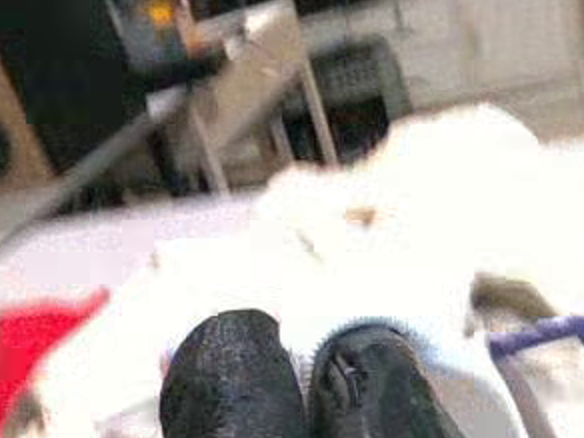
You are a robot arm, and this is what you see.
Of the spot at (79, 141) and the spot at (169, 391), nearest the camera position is the spot at (169, 391).
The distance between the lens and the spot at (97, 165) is 1.05 m.
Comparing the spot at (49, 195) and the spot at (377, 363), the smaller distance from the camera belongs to the spot at (377, 363).
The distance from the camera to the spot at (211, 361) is 0.08 m.
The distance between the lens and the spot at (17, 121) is 1.00 m.
